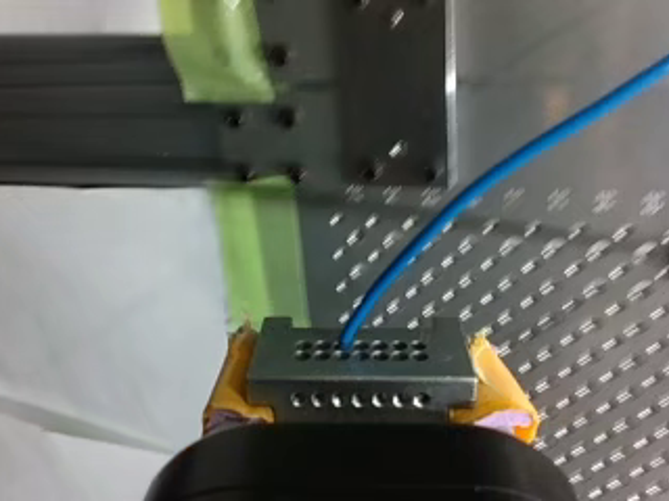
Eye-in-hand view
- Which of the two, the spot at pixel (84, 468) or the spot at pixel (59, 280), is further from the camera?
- The spot at pixel (84, 468), it's more distant.
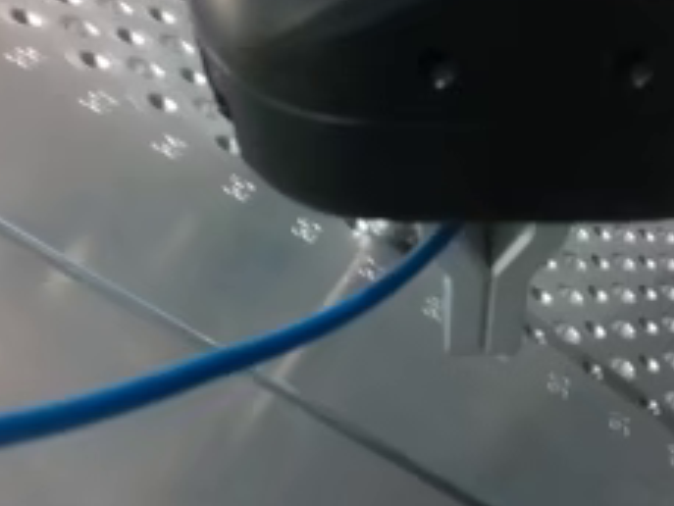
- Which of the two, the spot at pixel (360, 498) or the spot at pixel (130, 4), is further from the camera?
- The spot at pixel (130, 4), it's more distant.
